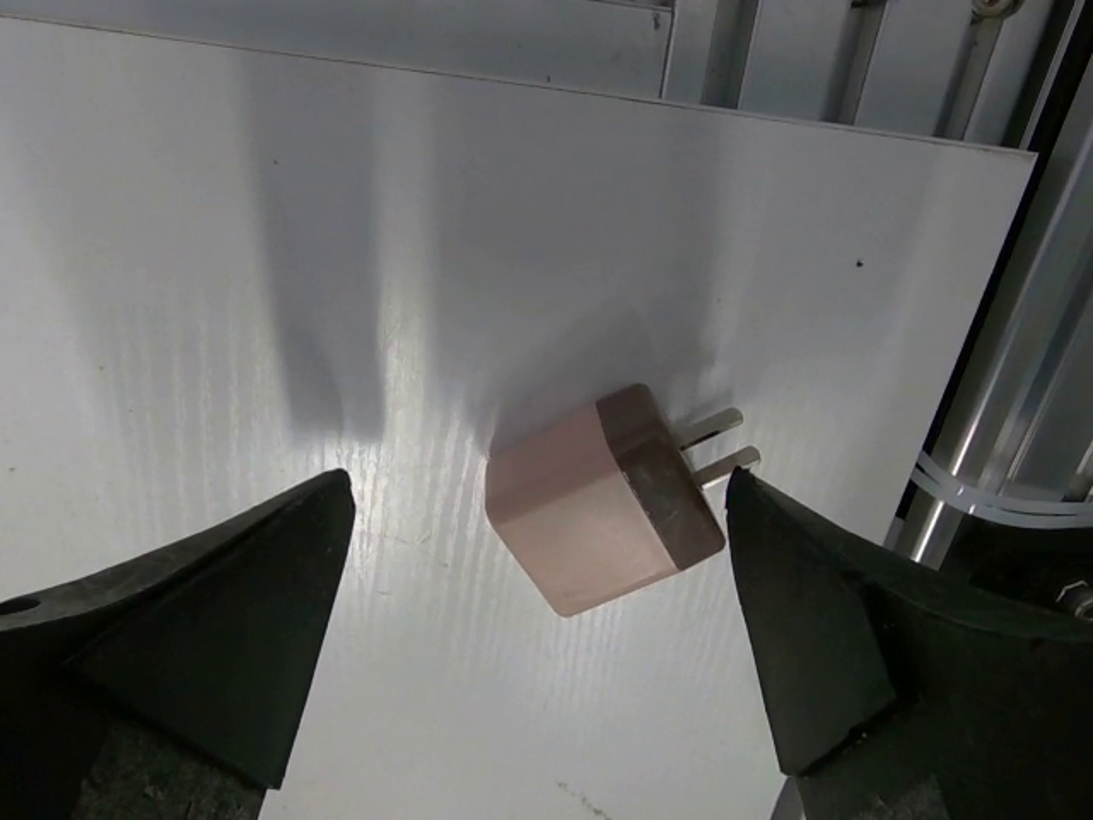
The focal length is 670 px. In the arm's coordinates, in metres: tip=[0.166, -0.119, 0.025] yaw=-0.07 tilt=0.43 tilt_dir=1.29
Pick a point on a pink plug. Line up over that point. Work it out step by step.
Pink plug: at (590, 513)
Where the gripper would land: (536, 489)
Gap right in the picture ≈ 0.011 m
Gap up in the picture ≈ -0.004 m
Picture right, in the arm's axes = (cos(yaw), sin(yaw)) = (cos(-0.07), sin(-0.07)) = (0.998, -0.070)
Picture up, in the arm's axes = (-sin(yaw), cos(yaw)) = (0.070, 0.998)
Move = gap right · picture right + gap up · picture up = 0.011 · (0.998, -0.070) + (-0.004) · (0.070, 0.998) = (0.011, -0.005) m
Goal = tip + move = (0.166, -0.119) + (0.011, -0.005) = (0.177, -0.124) m
Distance to move = √(0.011² + (-0.005)²) = 0.012 m
Already lined up (within 0.02 m)? 0.012 < 0.02, so yes
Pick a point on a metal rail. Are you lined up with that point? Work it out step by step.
Metal rail: at (987, 376)
Where the gripper would land: (536, 489)
Gap right in the picture ≈ 0.120 m
Gap up in the picture ≈ 0.011 m
Picture right, in the arm's axes = (cos(yaw), sin(yaw)) = (cos(-0.07), sin(-0.07)) = (0.998, -0.070)
Picture up, in the arm's axes = (-sin(yaw), cos(yaw)) = (0.070, 0.998)
Move = gap right · picture right + gap up · picture up = 0.120 · (0.998, -0.070) + 0.011 · (0.070, 0.998) = (0.121, 0.003) m
Goal = tip + move = (0.166, -0.119) + (0.121, 0.003) = (0.287, -0.116) m
Distance to move = √(0.121² + 0.003²) = 0.121 m
Lined up (within 0.02 m)? 0.121 ≥ 0.02, so no
